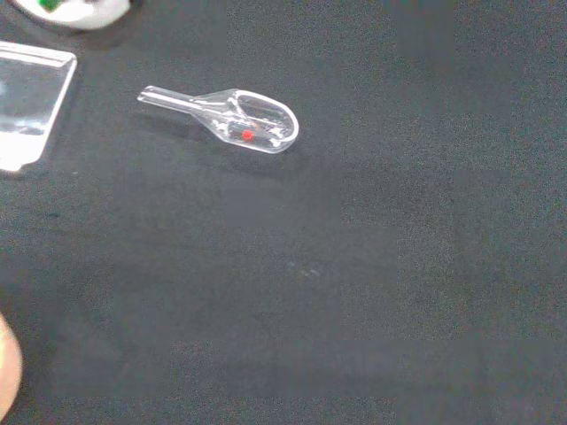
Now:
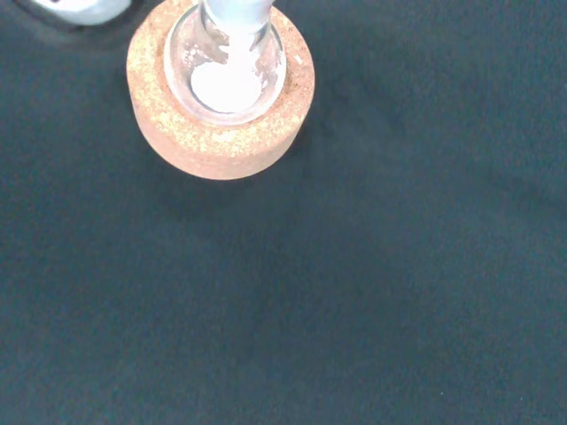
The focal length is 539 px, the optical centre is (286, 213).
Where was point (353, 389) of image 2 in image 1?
out of view
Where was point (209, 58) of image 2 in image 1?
out of view
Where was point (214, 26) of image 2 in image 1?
out of view
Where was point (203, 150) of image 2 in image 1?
out of view
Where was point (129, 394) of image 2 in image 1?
out of view
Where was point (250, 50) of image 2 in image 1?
out of view
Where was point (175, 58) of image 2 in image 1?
out of view
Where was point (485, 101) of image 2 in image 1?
[211, 302]
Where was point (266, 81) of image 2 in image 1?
out of view
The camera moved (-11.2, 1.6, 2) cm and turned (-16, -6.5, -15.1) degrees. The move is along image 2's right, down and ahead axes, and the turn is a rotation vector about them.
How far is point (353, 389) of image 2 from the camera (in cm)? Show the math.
In image 1: out of view, so can't triangulate
Depth ≈ 23.6 cm
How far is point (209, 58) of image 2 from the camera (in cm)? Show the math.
In image 1: out of view, so can't triangulate
Depth ≈ 21.1 cm
